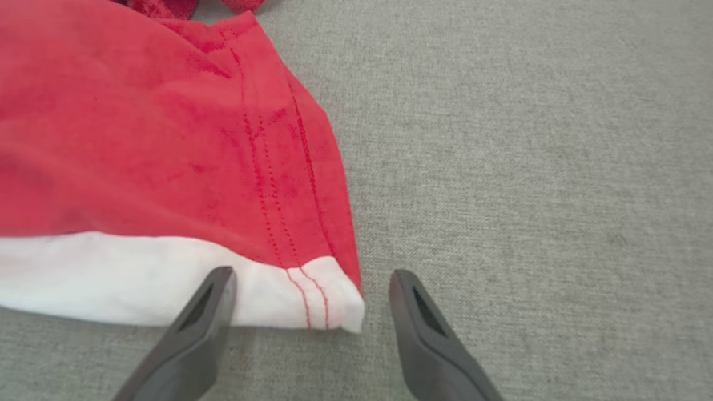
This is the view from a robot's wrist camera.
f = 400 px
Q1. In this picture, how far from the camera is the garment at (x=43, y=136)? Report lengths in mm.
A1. Around 109 millimetres.

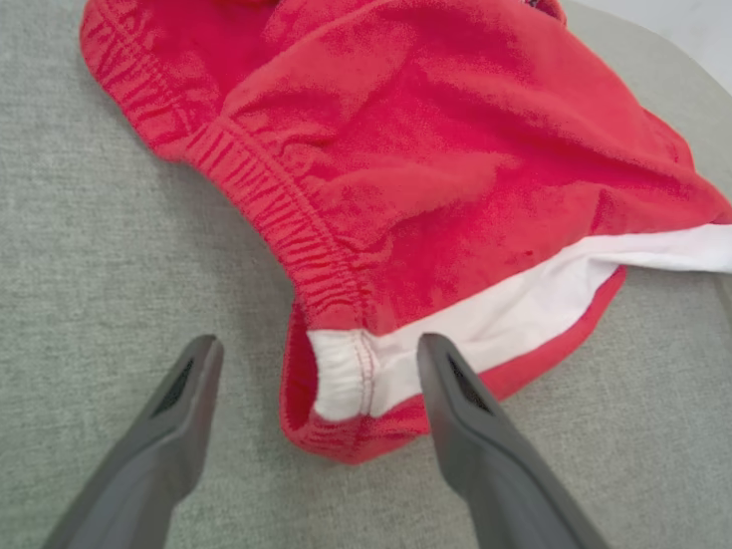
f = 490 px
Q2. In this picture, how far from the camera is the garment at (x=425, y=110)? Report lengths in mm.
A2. Around 168 millimetres.

